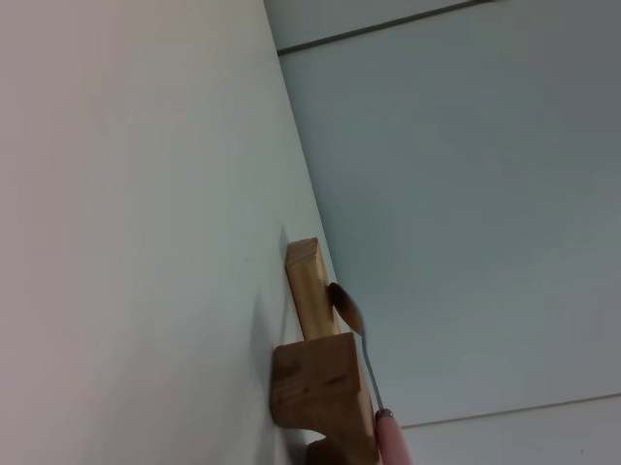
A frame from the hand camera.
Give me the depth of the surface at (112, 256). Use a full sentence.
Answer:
The surface at (112, 256) has a depth from the camera of 10 centimeters.
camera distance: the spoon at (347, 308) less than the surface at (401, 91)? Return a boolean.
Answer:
True
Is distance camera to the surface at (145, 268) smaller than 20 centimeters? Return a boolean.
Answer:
True
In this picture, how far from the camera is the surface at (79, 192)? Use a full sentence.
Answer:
The surface at (79, 192) lies at roughly 10 centimeters from the camera.
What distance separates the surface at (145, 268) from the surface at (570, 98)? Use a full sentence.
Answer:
distance from the surface at (145, 268) to the surface at (570, 98) is roughly 43 centimeters
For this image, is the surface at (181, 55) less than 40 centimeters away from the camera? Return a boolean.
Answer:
True
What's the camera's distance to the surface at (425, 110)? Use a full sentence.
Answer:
Seen from the camera, the surface at (425, 110) lies at a depth of 46 centimeters.
